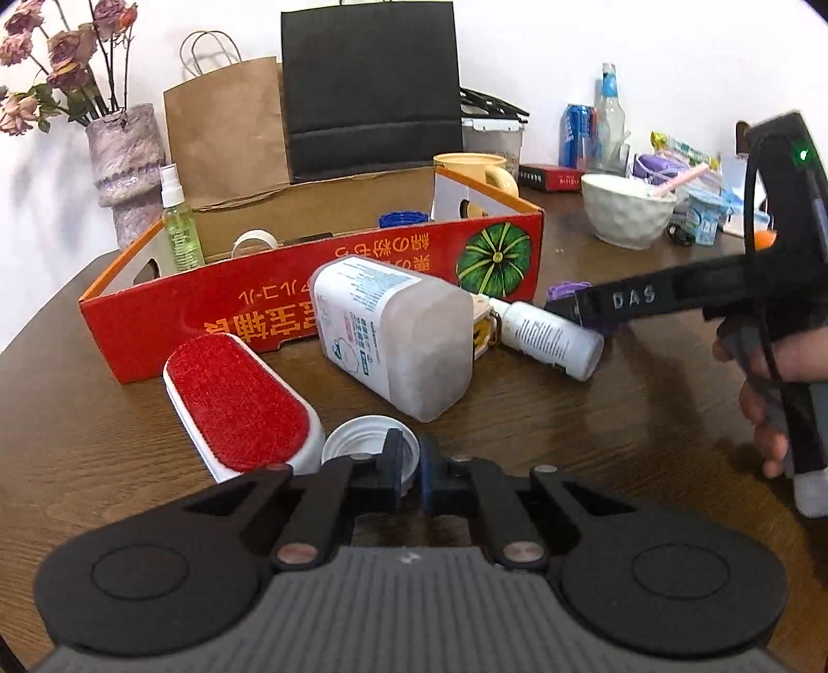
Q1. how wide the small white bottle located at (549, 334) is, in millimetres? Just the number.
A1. 28

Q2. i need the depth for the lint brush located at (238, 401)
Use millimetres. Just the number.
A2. 169

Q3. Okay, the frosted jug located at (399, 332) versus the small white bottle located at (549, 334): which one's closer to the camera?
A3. frosted jug

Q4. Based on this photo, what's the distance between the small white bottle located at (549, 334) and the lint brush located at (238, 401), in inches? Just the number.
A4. 6.6

